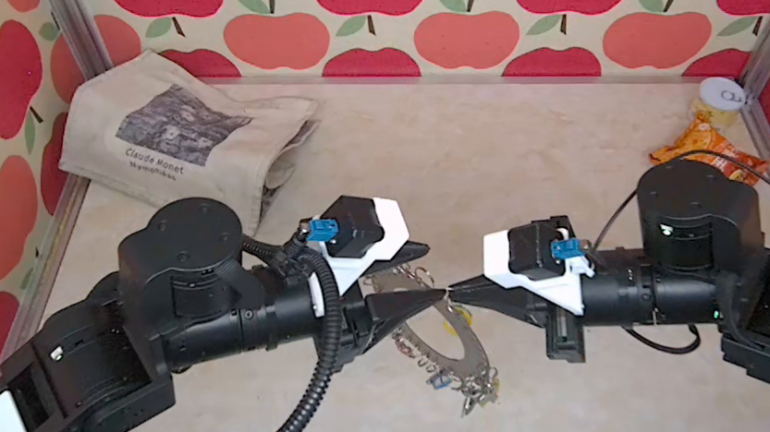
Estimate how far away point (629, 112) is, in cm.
119.7
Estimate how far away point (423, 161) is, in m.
1.131
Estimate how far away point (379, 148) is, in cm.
114.5
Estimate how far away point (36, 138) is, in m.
1.055
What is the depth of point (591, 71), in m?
1.247
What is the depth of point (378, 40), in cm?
122.4
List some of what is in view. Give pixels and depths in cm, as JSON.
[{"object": "small yellow white can", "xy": [719, 96], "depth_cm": 113.7}]
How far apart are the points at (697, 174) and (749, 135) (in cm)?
83.3
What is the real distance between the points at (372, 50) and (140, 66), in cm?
41.3
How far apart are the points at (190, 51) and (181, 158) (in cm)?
28.4
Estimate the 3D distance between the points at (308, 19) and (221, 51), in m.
0.184
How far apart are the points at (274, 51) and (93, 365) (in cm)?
87.9
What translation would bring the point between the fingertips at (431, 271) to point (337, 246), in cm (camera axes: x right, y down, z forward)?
-6.5, -3.7, -11.5
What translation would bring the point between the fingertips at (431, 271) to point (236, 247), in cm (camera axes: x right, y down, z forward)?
-12.4, -4.0, -13.4
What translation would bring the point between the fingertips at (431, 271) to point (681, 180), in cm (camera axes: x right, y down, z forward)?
15.9, -7.7, -9.1
